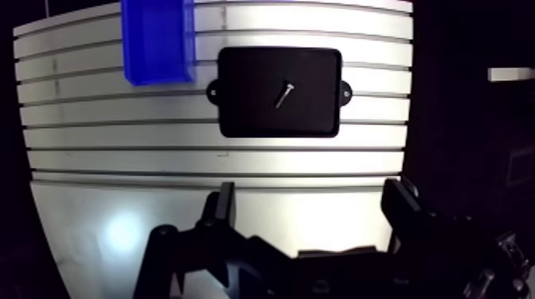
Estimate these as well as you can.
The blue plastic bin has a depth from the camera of 0.475 m.
